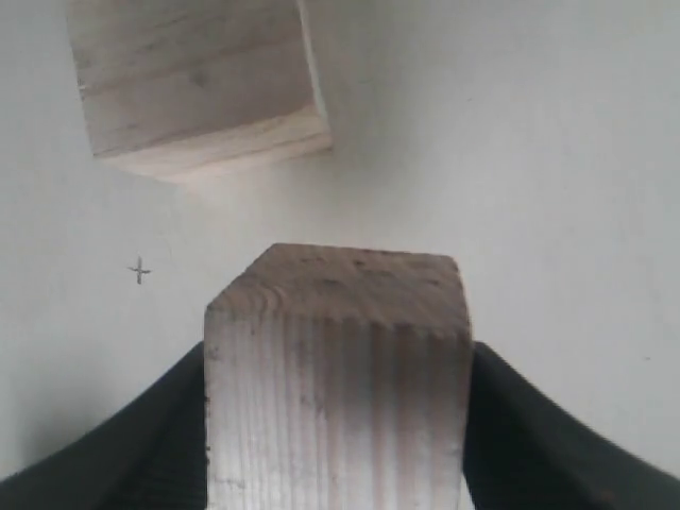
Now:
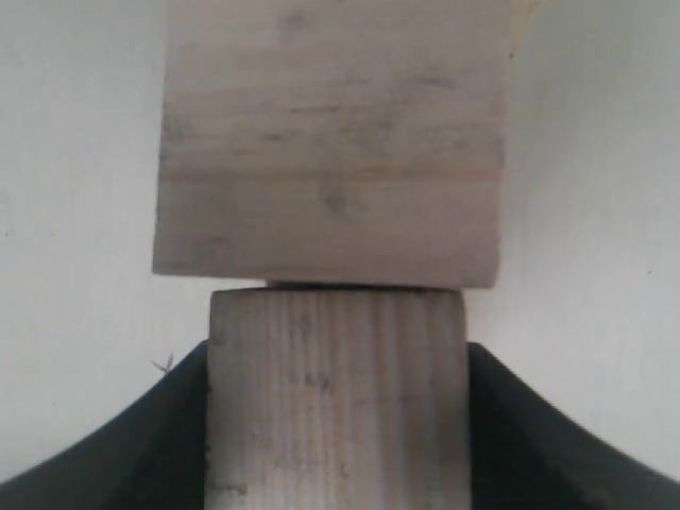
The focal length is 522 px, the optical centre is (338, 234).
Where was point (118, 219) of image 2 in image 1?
[61, 167]
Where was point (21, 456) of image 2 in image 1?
[37, 362]
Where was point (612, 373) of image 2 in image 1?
[441, 181]
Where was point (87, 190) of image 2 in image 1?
[31, 152]
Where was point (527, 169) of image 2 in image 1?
[351, 52]
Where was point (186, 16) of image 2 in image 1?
out of view
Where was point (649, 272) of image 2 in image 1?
[450, 104]
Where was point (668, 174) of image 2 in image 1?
[448, 31]
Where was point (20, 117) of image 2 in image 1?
out of view
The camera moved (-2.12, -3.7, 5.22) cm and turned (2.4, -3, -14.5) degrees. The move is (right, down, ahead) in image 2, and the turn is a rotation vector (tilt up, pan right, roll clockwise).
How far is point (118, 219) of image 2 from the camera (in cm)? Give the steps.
In image 1: (61, 167)
Lens distortion: small
Corrected for the turn = (61, 167) rotated by (-2.4, 3, 14.5) degrees = (118, 129)
Parallax in y = 129 - 219 = -90 px
Pixels from centre = 129 - 234 = -105 px
Depth = (focal length × move down - pixels from centre × move ahead) / parallax = (522 × (-3.7) - (-105) × 5.22) / (-90) = (-1931.4 - (-548.1)) / (-90) = -1383.3 / (-90) = 15.4 cm
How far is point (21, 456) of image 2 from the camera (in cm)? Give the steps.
In image 1: (37, 362)
Lens distortion: small
Corrected for the turn = (37, 362) rotated by (-2.4, 3, 14.5) degrees = (46, 306)
Parallax in y = 306 - 456 = -150 px
Pixels from centre = 306 - 234 = 72 px
Depth = (focal length × move down - pixels from centre × move ahead) / parallax = (522 × (-3.7) - 72 × 5.22) / (-150) = (-1931.4 - 375.84) / (-150) = -2307.24 / (-150) = 15.4 cm
